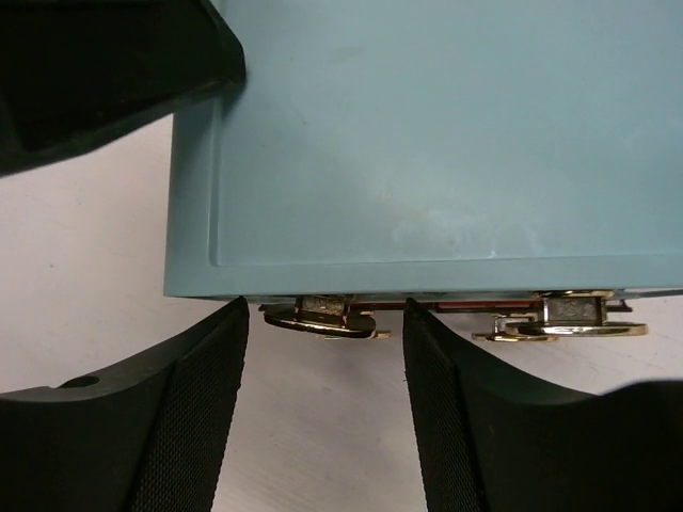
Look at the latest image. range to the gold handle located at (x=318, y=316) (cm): 14.0
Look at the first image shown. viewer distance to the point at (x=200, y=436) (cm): 10.0
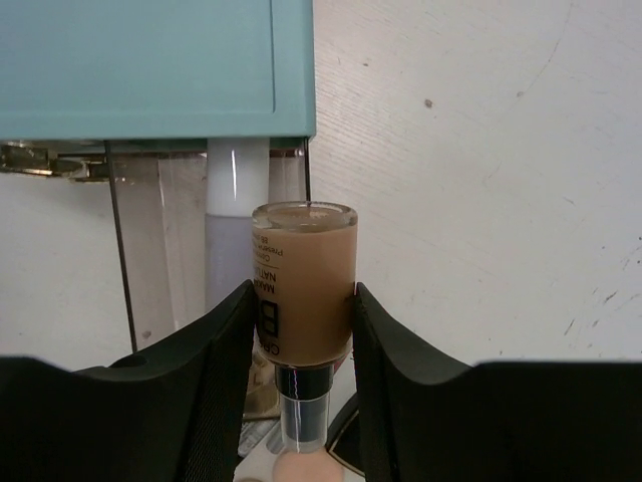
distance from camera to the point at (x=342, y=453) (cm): 31.7
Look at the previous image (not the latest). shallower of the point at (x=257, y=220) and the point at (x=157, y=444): point at (x=157, y=444)
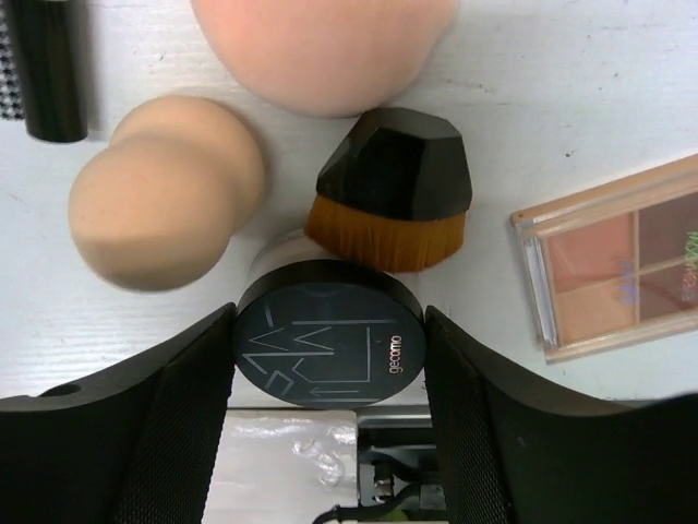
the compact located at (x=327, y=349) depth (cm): 12.7
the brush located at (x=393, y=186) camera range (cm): 10.5
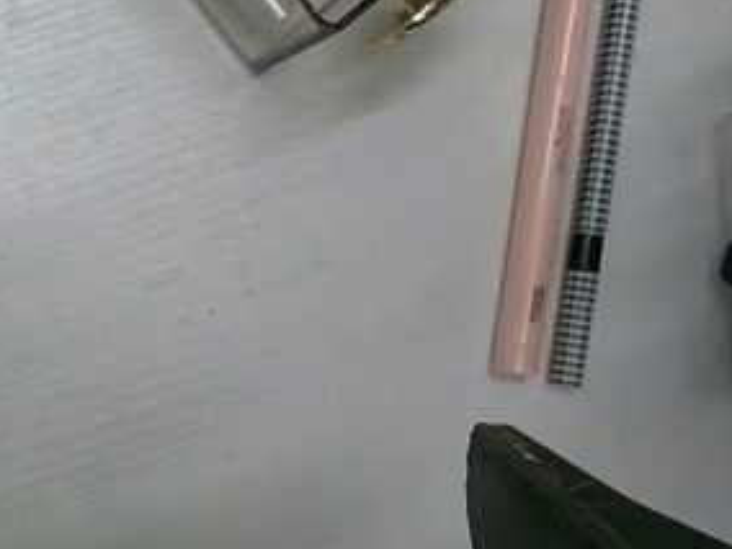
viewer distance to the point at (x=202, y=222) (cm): 27.8
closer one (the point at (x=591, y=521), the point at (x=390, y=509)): point at (x=591, y=521)
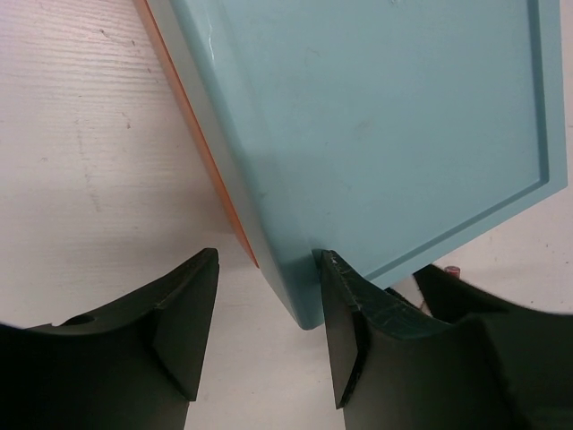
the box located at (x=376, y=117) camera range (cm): 13.8
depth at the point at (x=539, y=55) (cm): 15.5
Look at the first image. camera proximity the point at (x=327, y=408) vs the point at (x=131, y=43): point at (x=131, y=43)
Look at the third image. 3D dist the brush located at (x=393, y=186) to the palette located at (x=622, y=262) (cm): 9.0
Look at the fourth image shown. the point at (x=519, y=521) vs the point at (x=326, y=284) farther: point at (x=326, y=284)
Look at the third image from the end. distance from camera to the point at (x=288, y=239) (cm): 13.4
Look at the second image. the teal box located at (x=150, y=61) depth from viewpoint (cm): 14.0
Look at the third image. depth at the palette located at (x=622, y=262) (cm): 14.1
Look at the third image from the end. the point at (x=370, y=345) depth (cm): 12.6
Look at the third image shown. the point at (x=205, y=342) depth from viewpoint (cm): 11.1
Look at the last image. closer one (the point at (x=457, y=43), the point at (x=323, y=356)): point at (x=457, y=43)
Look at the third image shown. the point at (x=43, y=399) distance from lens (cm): 7.0
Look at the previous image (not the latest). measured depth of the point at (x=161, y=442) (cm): 27.4
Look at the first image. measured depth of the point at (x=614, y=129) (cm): 10.7
